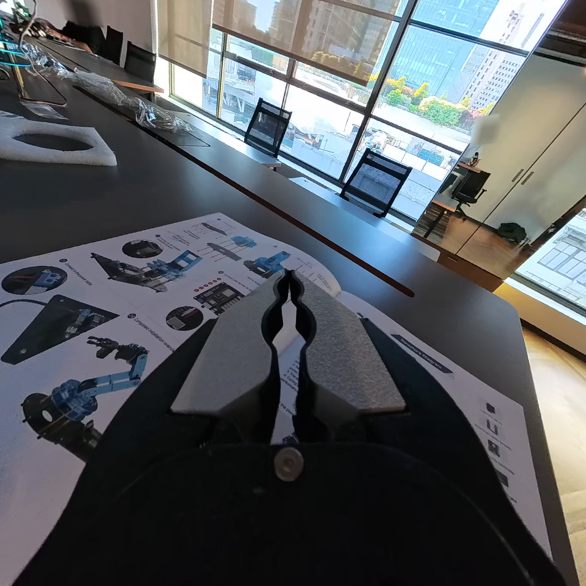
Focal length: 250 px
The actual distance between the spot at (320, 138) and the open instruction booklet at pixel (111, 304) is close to 3876mm.
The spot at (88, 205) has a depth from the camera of 274mm.
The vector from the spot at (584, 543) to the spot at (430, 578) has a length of 2168mm.
